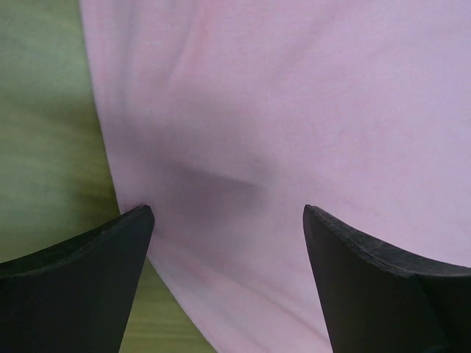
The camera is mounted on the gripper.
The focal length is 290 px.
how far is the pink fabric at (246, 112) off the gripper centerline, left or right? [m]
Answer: 0.011 meters to the right
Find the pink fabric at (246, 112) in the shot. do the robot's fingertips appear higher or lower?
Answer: lower
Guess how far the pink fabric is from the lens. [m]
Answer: 0.155 meters
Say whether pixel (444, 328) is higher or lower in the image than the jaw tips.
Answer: lower
